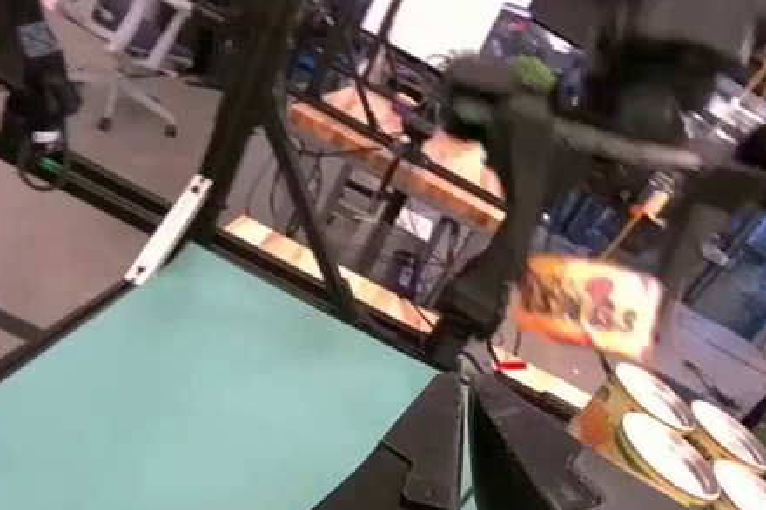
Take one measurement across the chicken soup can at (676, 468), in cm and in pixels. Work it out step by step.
True size ≈ 6.9 cm
Edges: (616, 429), (718, 496)
Apparent size = √((718 − 616)² + (496 − 429)²) = 122 px
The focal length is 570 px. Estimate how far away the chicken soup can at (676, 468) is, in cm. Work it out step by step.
Distance = focal length × true size / apparent size = 570 × 6.9 / 122 = 32.2 cm
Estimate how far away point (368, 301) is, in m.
0.84
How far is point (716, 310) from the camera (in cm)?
496.6
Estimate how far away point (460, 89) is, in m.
0.27
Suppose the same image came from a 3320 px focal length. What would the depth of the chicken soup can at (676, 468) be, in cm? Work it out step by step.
Distance = focal length × true size / apparent size = 3320 × 6.9 / 122 = 187.8 cm
